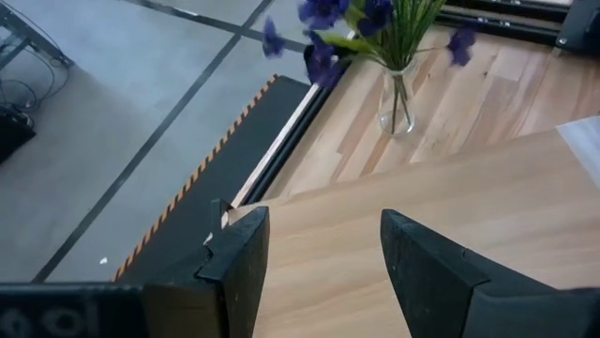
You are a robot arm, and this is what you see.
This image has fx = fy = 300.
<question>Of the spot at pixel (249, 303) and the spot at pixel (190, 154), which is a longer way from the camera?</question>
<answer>My answer is the spot at pixel (190, 154).</answer>
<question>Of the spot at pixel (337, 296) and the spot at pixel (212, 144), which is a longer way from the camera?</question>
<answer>My answer is the spot at pixel (212, 144).</answer>
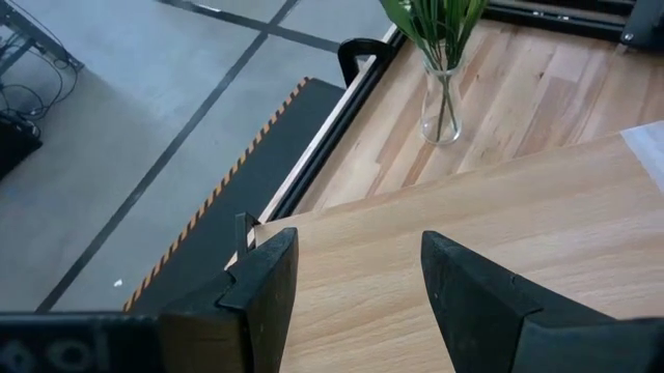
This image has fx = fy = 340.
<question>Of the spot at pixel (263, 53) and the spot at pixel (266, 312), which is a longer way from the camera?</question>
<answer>My answer is the spot at pixel (263, 53).</answer>
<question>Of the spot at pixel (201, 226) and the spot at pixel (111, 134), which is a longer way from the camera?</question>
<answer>My answer is the spot at pixel (111, 134).</answer>
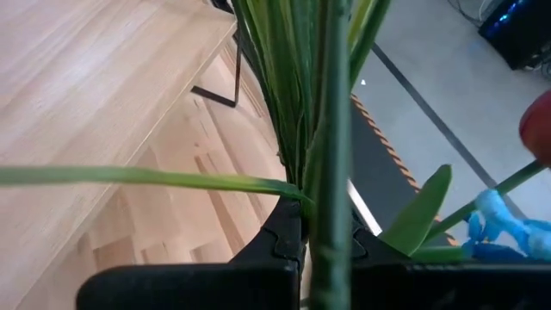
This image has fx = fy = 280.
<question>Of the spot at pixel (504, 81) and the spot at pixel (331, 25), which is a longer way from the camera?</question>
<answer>My answer is the spot at pixel (504, 81).</answer>
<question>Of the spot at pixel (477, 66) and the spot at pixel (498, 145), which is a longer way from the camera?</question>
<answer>My answer is the spot at pixel (477, 66).</answer>
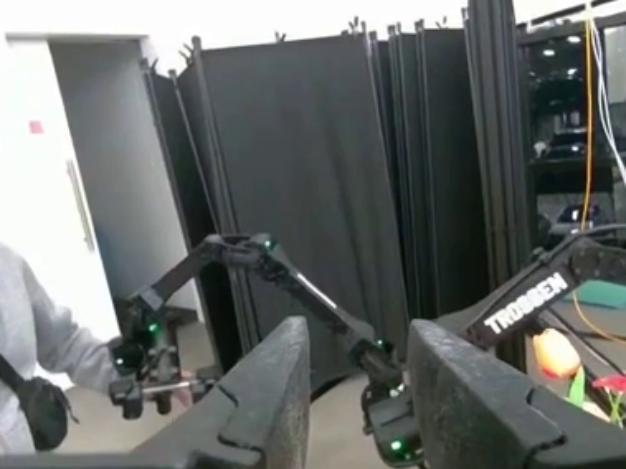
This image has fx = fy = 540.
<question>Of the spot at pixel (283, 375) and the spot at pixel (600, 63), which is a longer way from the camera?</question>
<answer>My answer is the spot at pixel (600, 63).</answer>
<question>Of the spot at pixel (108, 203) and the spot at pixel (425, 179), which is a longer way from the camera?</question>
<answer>My answer is the spot at pixel (108, 203).</answer>
